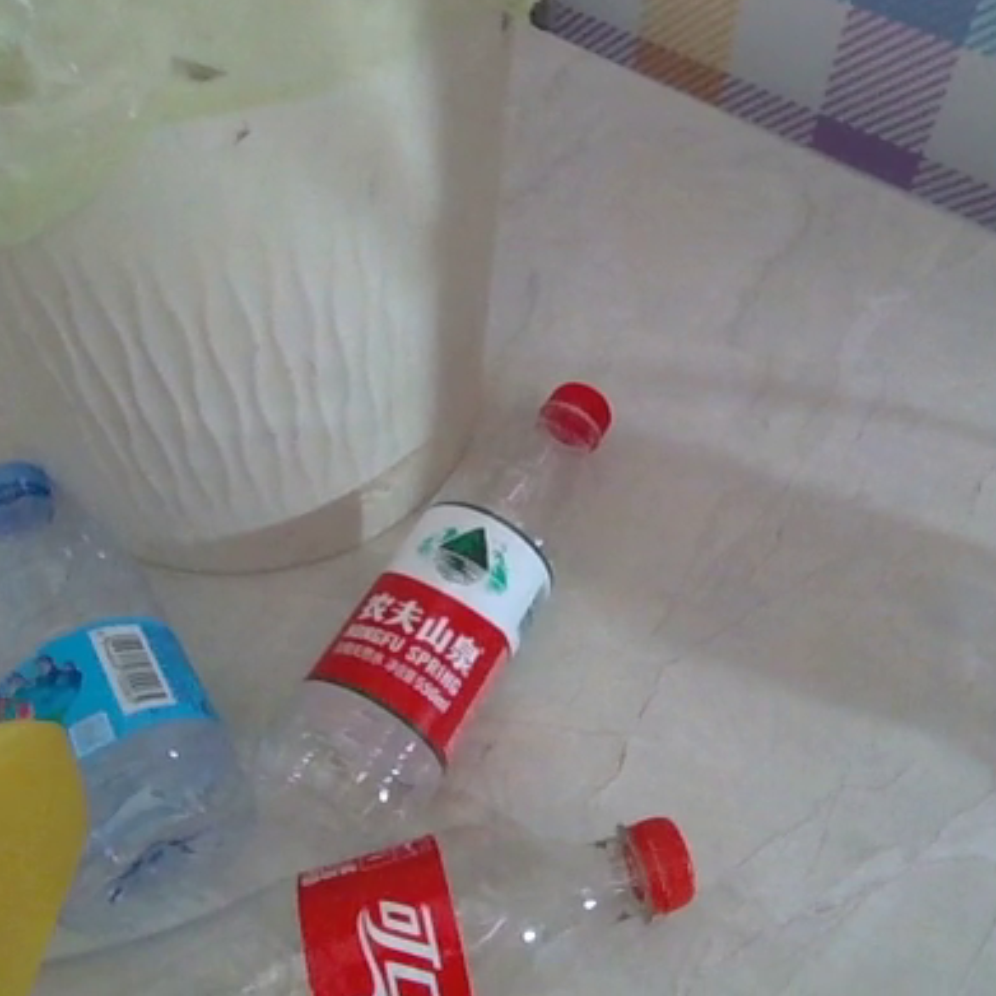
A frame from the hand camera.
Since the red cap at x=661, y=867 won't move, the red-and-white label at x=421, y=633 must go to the right in the image to meet it.
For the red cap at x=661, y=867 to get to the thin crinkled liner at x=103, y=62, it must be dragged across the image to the left.
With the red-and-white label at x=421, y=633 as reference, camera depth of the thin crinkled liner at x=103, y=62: closer.
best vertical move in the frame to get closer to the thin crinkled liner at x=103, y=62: up
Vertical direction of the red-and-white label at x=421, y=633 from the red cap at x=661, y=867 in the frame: up
